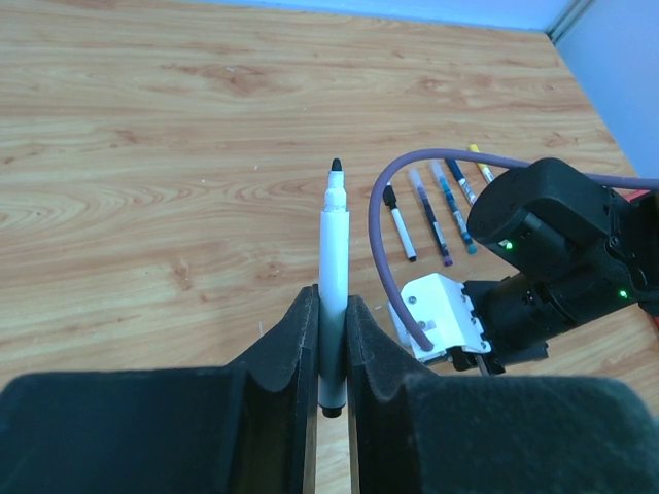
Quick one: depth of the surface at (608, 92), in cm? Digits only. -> 79
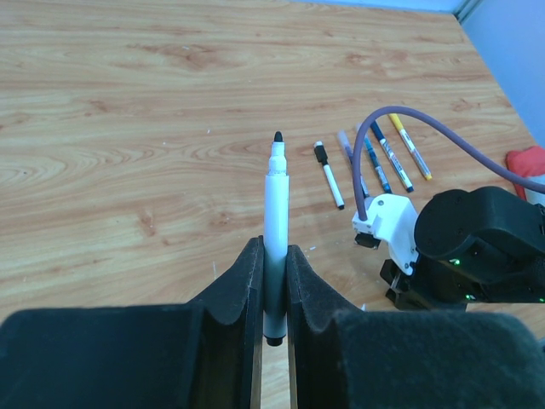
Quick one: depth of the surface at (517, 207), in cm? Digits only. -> 23
